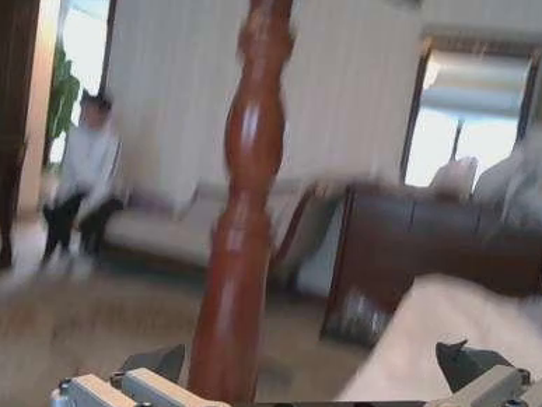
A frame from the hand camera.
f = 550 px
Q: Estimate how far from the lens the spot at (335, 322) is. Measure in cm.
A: Around 309.5 cm
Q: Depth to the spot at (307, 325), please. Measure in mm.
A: Around 3278 mm
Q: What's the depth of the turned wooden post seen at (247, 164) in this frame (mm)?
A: Around 714 mm
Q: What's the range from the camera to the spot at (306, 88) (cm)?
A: Around 383.2 cm
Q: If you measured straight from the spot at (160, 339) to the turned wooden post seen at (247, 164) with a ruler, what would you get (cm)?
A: Around 209.1 cm
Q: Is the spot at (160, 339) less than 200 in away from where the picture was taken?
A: Yes
